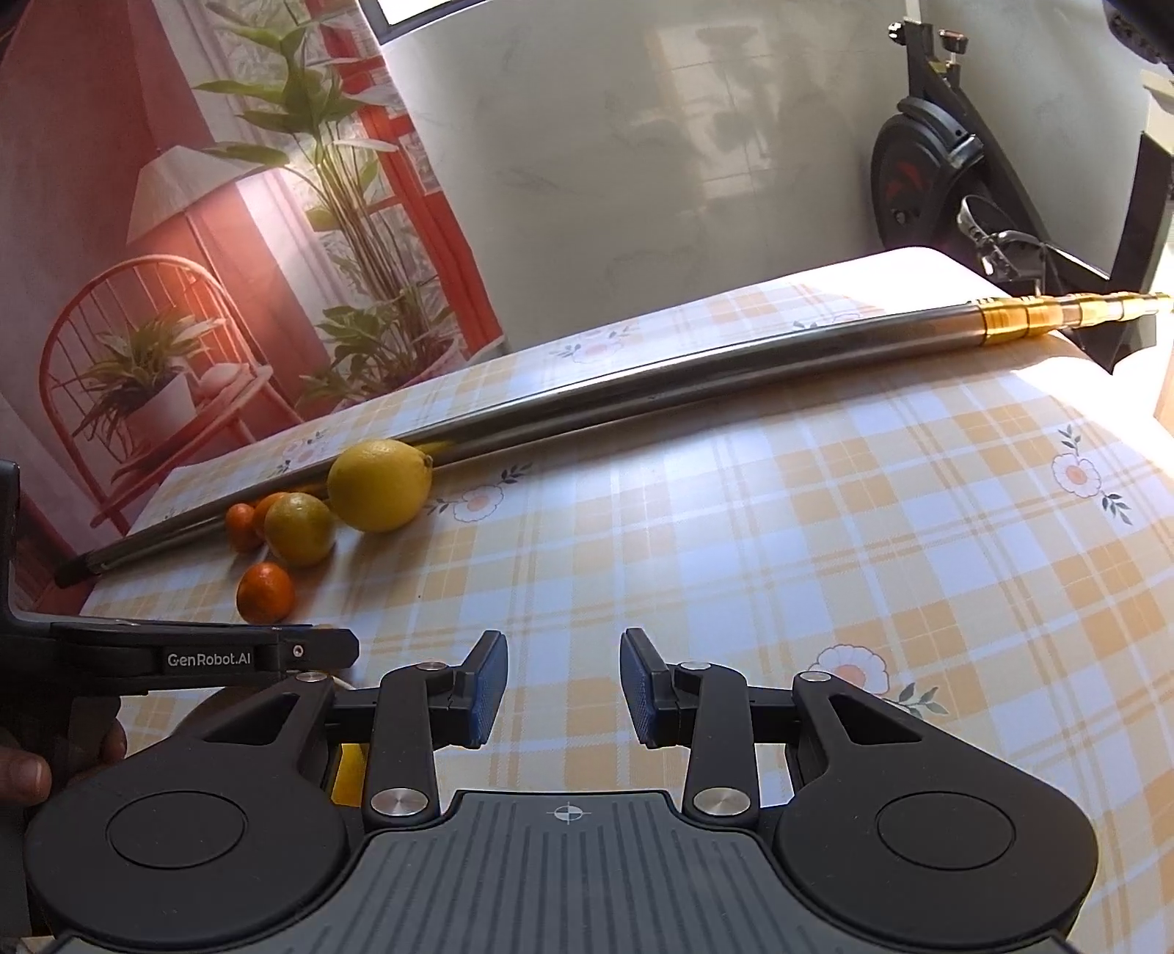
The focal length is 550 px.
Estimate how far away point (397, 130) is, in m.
0.879
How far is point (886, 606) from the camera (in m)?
0.183
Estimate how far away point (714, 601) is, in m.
0.216
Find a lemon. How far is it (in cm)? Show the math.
Pixel: (381, 481)
Edge pixels: (379, 439), (379, 532)
Apparent size = 532 - 439 = 93 px
True size ≈ 5.4 cm
Depth = focal length × true size / apparent size = 550 × 5.4 / 93 = 31.9 cm
